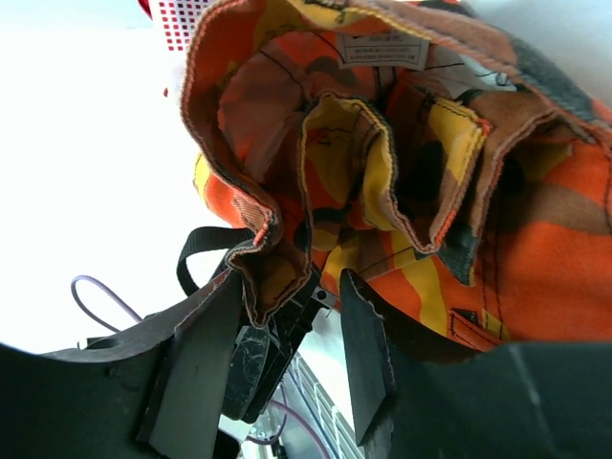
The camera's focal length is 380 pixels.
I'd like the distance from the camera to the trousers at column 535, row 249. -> ~4.3 inches
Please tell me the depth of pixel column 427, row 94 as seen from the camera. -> ~5.4 inches
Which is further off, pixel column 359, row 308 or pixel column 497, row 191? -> pixel column 497, row 191
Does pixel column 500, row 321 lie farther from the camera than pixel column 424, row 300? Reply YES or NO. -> NO
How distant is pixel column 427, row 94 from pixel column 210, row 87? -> ~3.0 inches
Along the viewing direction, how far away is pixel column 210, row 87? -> ~4.6 inches
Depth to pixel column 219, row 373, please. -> ~4.4 inches
